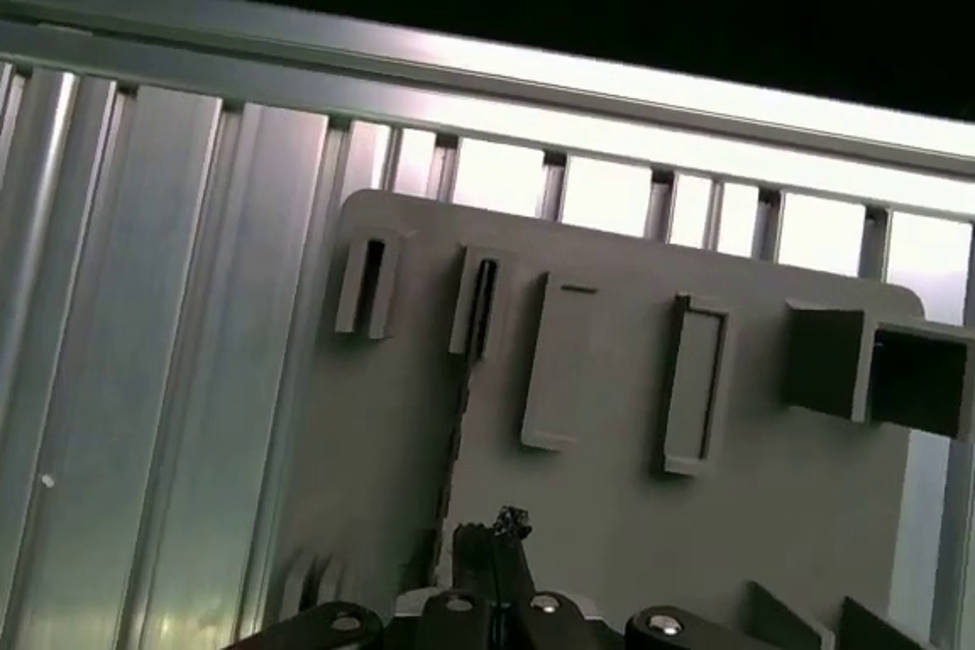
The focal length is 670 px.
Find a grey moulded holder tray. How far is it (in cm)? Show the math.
Pixel: (672, 403)
Edge pixels: (302, 388), (901, 492)
Apparent size = √((901 - 302)² + (492 - 388)²) = 608 px
Actual size ≈ 21.2 cm
Depth = focal length × actual size / apparent size = 670 × 21.2 / 608 = 23.4 cm
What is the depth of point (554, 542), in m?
0.23
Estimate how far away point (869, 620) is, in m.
0.22
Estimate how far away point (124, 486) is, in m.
0.23
